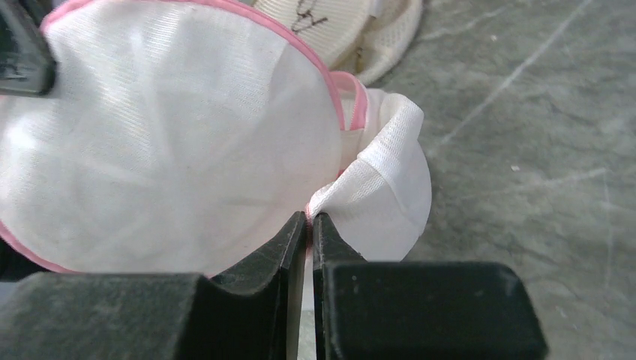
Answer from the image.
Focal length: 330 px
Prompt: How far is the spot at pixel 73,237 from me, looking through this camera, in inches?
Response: about 5.5 inches

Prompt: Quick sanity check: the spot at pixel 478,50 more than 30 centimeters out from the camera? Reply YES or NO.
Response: NO

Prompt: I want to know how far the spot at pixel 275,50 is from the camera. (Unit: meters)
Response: about 0.132 meters

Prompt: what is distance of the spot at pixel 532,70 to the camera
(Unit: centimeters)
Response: about 22.8 centimeters

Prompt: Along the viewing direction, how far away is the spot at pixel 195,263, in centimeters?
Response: about 15.4 centimeters

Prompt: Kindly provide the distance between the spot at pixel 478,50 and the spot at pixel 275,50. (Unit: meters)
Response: about 0.191 meters

